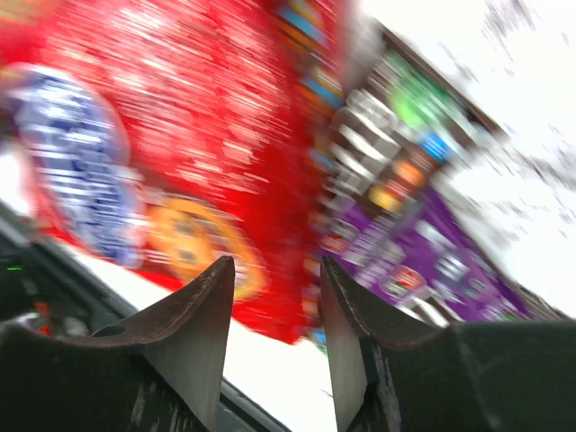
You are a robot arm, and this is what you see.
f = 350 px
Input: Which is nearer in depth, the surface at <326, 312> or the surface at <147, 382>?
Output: The surface at <147, 382>
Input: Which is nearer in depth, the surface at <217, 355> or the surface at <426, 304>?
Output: The surface at <217, 355>
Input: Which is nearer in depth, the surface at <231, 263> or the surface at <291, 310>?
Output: The surface at <231, 263>
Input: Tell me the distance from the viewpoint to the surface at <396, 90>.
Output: 13.7 cm
